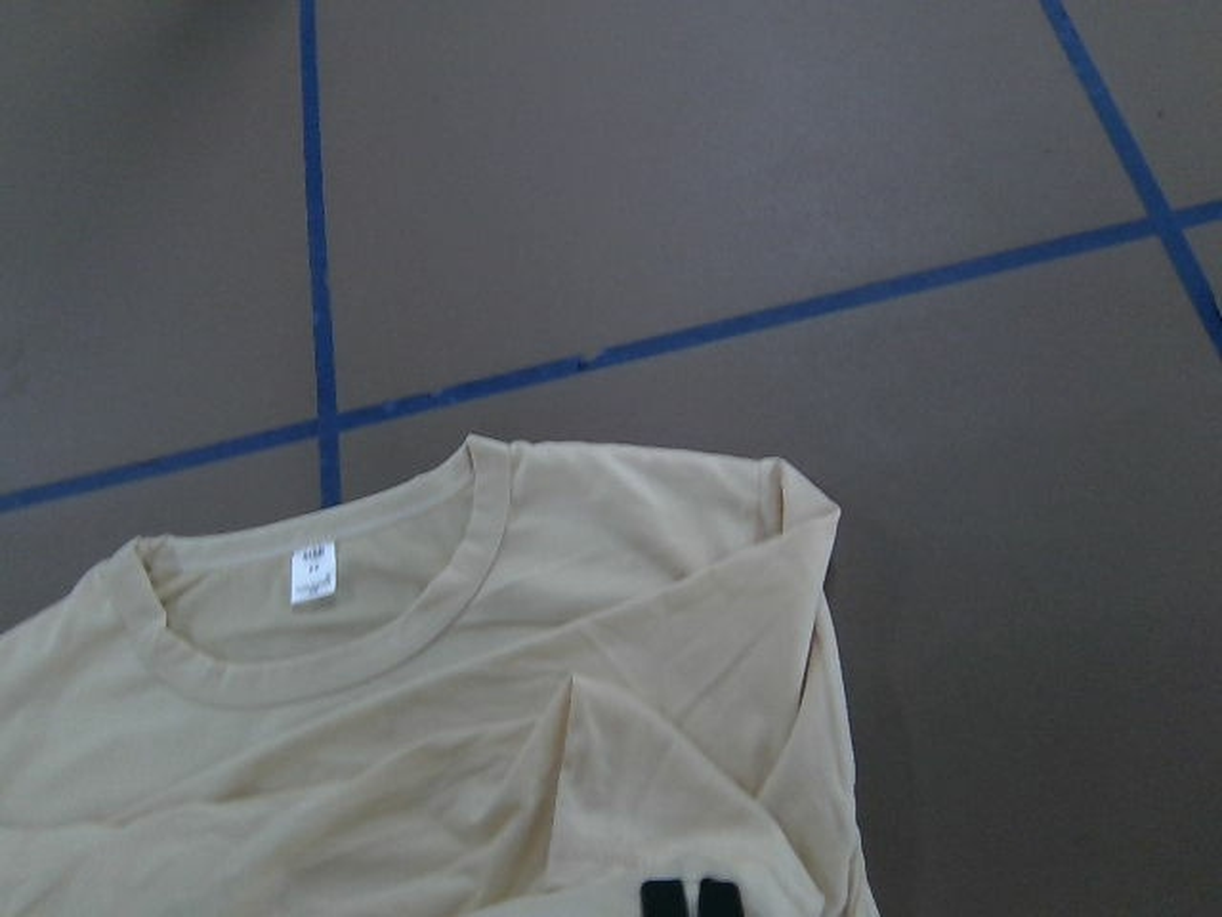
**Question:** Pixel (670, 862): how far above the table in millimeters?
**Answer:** Measured up from the table, pixel (670, 862) is at 20 mm.

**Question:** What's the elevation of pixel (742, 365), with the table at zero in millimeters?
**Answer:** Measured up from the table, pixel (742, 365) is at 0 mm.

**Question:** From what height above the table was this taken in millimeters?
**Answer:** The lens's height over the table is 357 mm.

